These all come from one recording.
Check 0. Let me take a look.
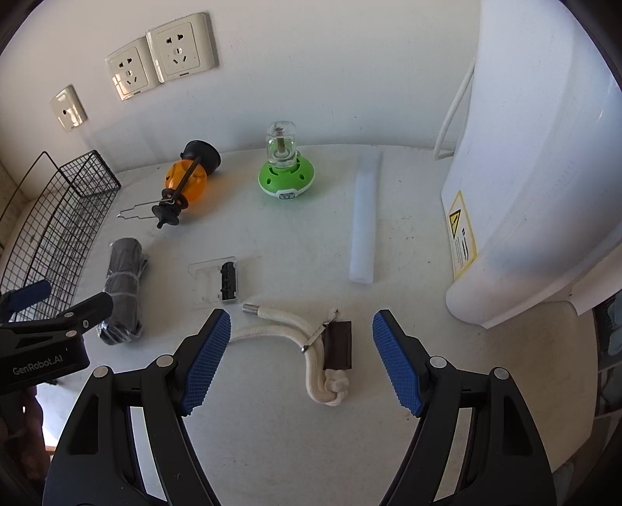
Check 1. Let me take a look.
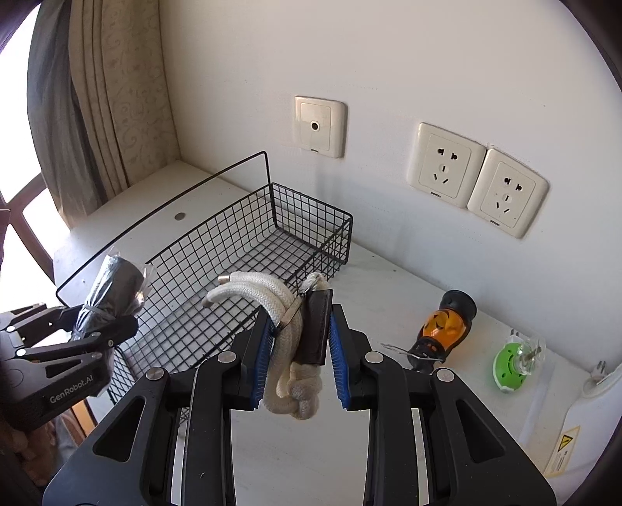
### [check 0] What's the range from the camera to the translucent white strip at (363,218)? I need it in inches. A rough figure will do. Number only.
10

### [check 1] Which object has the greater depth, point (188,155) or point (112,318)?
point (188,155)

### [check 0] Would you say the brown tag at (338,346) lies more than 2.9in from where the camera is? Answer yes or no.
yes

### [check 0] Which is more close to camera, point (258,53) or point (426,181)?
point (258,53)

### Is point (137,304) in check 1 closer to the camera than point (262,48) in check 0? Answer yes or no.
yes

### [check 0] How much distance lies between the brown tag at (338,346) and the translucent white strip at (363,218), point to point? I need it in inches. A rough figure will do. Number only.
5

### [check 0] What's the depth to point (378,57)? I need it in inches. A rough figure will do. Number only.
8

